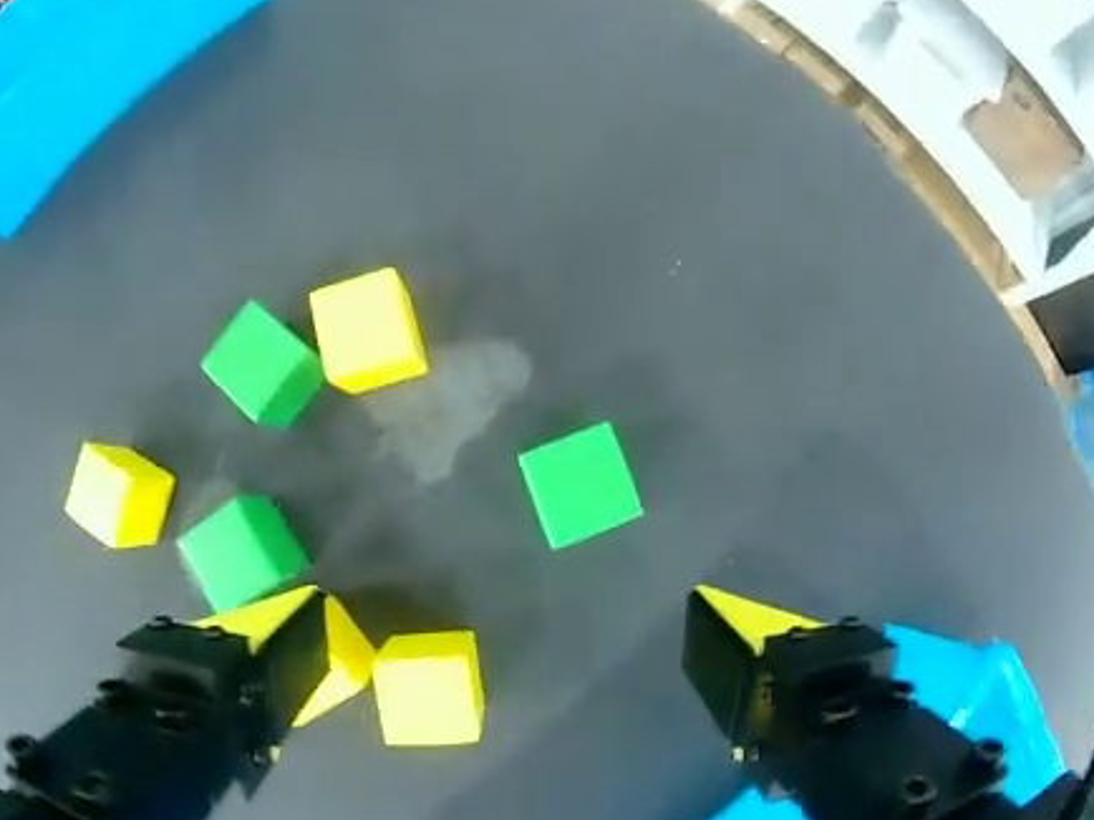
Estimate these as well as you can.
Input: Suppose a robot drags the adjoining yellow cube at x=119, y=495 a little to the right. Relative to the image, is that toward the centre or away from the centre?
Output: toward the centre
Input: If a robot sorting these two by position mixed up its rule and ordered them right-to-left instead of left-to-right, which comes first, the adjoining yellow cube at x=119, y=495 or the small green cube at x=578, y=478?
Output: the small green cube
